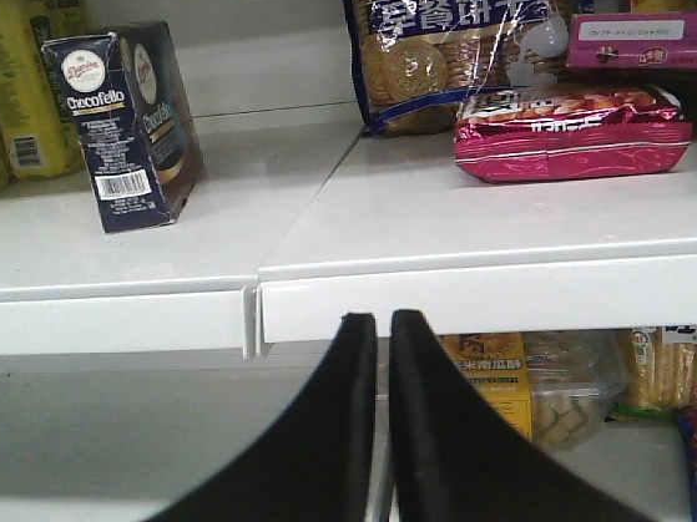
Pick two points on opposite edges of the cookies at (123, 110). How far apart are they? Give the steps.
Physical size ≈ 12.1 cm
Edges: (103, 31), (153, 227)
Size in the image = sqrt((153 - 103)^2 + (227 - 31)^2) = 202 px
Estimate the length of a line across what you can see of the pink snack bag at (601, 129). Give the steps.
Physical size ≈ 12.1 cm
Edges: (456, 136), (691, 126)
Size in the image = sqrt((691 - 456)^2 + (136 - 126)^2) = 235 px
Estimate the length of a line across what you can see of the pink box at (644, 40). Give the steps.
Physical size ≈ 3.3 cm
Edges: (644, 14), (644, 67)
Size in the image = 67 - 14 = 53 px
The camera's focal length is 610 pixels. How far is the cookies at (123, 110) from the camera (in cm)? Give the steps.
Distance from the camera = focal length * physical size / size in the image = 610 * 12.1 / 202 = 36.5 cm
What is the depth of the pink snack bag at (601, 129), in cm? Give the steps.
Distance from the camera = focal length * physical size / size in the image = 610 * 12.1 / 235 = 31.4 cm
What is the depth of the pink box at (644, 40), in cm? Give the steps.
Distance from the camera = focal length * physical size / size in the image = 610 * 3.3 / 53 = 38.0 cm
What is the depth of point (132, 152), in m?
0.38
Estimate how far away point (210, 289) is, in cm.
31.4
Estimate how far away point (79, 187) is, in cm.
52.0
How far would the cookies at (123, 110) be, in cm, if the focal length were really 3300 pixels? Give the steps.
Distance from the camera = focal length * physical size / size in the image = 3300 * 12.1 / 202 = 197.7 cm
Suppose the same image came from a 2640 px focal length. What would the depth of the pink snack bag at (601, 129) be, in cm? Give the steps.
Distance from the camera = focal length * physical size / size in the image = 2640 * 12.1 / 235 = 135.9 cm
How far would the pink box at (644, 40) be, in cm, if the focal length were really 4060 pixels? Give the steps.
Distance from the camera = focal length * physical size / size in the image = 4060 * 3.3 / 53 = 252.8 cm
